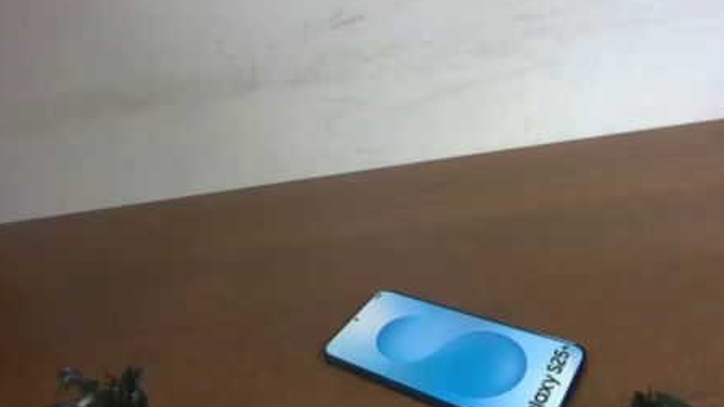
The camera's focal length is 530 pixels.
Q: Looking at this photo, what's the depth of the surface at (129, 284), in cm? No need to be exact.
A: 50 centimetres
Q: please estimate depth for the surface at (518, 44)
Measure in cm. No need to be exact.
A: 56 centimetres
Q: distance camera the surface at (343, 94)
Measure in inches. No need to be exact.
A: 24 inches
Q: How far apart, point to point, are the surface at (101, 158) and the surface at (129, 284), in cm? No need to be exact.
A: 22 centimetres
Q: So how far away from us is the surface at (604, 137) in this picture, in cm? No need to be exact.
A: 60 centimetres
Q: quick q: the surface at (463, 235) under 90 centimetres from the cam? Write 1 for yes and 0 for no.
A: 1
